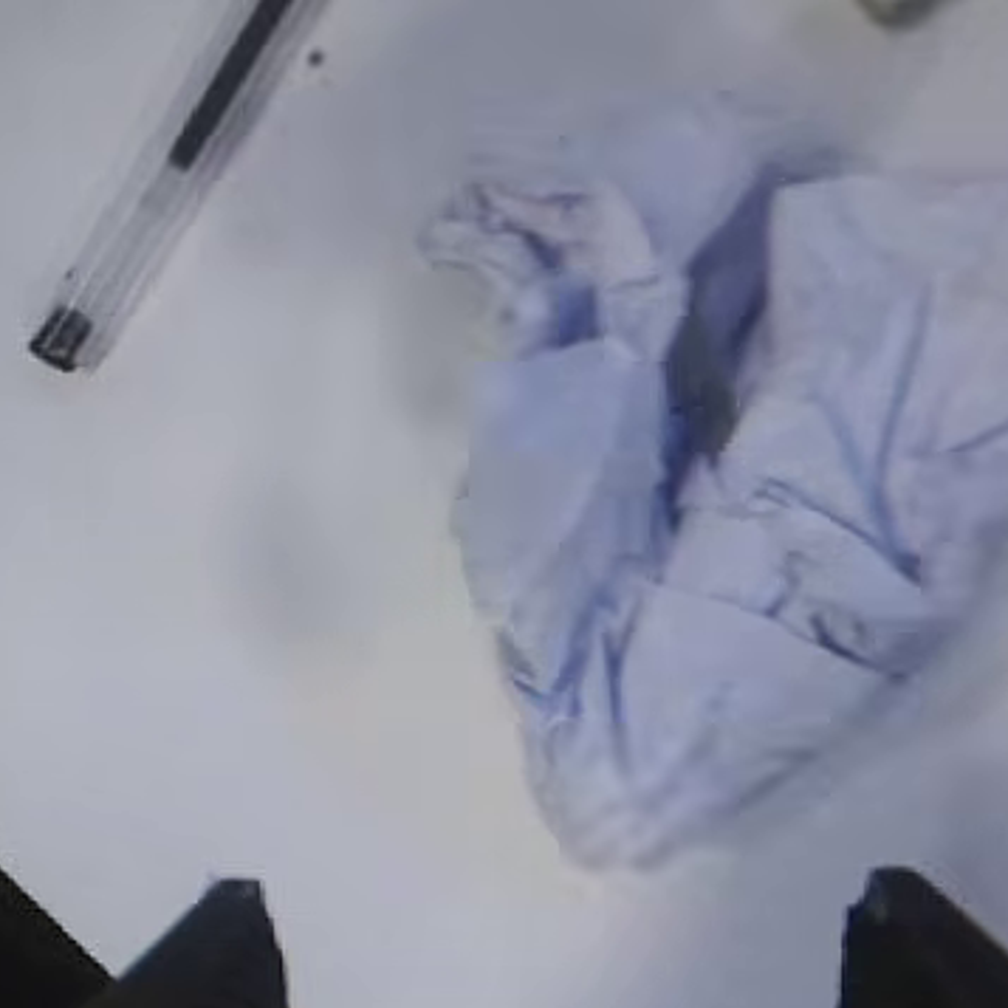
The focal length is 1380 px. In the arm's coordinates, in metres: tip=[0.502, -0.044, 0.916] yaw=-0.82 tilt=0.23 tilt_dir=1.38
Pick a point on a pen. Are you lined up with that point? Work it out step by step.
Pen: pixel (117, 266)
Where the gripper would land: (615, 669)
Offset right in the image ≈ -0.088 m
Offset up in the image ≈ 0.056 m
Image right, in the arm's axes = (cos(yaw), sin(yaw)) = (cos(-0.82), sin(-0.82)) = (0.682, -0.731)
Image up, in the arm's axes = (-sin(yaw), cos(yaw)) = (0.731, 0.682)
Move = offset right × image right + offset up × image up = -0.088 × (0.682, -0.731) + 0.056 × (0.731, 0.682) = (-0.019, 0.103) m
New position = tip + move = (0.502, -0.044) + (-0.019, 0.103) = (0.483, 0.059) m
Length of the move = √((-0.019)² + 0.103²) = 0.105 m
Lined up (within 0.02 m)? 0.105 ≥ 0.02, so no
